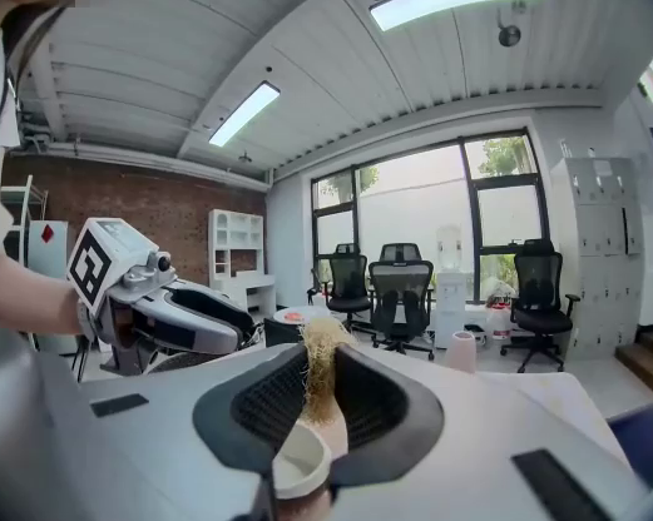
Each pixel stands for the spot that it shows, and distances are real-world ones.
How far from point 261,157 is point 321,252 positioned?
2.055 m

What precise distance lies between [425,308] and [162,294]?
6.329 feet

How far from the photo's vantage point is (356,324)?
7.942 ft

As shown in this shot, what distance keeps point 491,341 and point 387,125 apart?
288.2 cm

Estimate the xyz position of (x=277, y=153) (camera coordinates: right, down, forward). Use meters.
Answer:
(-0.852, -1.862, 2.949)

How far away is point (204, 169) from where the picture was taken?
8.343 ft

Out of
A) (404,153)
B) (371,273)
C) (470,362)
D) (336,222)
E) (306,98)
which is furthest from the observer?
(336,222)

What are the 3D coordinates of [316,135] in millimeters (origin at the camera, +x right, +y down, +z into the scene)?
(-150, -1887, 2529)

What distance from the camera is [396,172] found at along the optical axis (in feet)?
8.438

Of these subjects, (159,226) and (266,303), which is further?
(266,303)

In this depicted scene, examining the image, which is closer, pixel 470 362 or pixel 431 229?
pixel 470 362

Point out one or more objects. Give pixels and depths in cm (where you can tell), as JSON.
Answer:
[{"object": "cup", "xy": [293, 462]}, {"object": "sponge", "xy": [322, 337], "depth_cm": 10.2}]

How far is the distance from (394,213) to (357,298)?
134.4 centimetres

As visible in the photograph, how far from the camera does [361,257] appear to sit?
2.562 metres

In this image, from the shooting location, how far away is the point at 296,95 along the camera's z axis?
1.698 meters

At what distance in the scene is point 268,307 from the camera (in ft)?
11.408

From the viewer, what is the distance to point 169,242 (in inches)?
95.18

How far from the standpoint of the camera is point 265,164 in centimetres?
330.4
